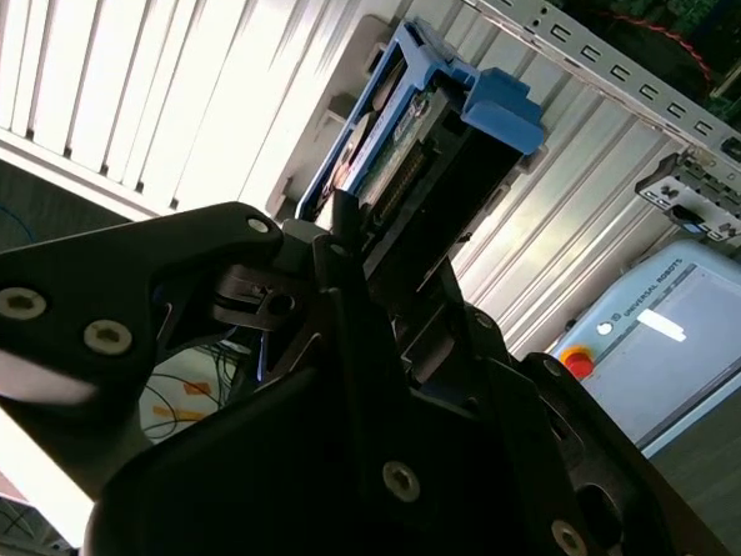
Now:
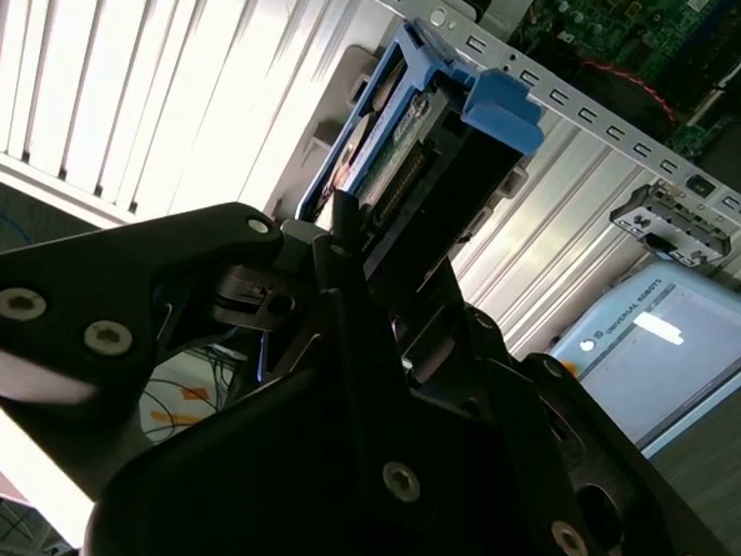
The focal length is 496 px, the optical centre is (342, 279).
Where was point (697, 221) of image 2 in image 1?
[727, 192]
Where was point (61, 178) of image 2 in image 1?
[66, 156]
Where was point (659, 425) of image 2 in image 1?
[675, 412]
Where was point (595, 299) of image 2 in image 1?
[613, 280]
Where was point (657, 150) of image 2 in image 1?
[692, 110]
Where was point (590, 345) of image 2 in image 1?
[607, 328]
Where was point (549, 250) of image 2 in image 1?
[565, 230]
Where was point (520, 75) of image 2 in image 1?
[550, 30]
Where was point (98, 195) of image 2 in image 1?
[103, 174]
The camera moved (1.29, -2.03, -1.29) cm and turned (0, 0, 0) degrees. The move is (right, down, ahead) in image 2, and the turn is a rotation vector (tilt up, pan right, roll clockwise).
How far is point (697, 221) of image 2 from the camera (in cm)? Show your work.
Same point in image 1: (727, 192)
Lens distortion: small
With the camera's turn undone = (727, 192) rotated by (0, 0, 0) degrees = (727, 192)
Disparity in x = 727 - 697 = 30 px
Pixels from centre = 727 - 342 = 385 px
Depth = (focal length * move right - pixels from centre * move ahead) / disparity = (496 * 1.29 - 385 * (-1.29)) / 30 = (639.84 - (-496.65)) / 30 = 1136.49 / 30 = 37.9 cm
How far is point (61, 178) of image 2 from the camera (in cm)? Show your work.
Same point in image 1: (66, 156)
Lens distortion: small
With the camera's turn undone = (66, 156) rotated by (0, 0, 0) degrees = (66, 156)
Disparity in y = 156 - 178 = -22 px
Pixels from centre = 156 - 279 = -123 px
Depth = (focal length * move down - pixels from centre * move ahead) / disparity = (496 * (-2.03) - (-123) * (-1.29)) / (-22) = (-1006.88 - 158.67) / (-22) = -1165.55 / (-22) = 53.0 cm
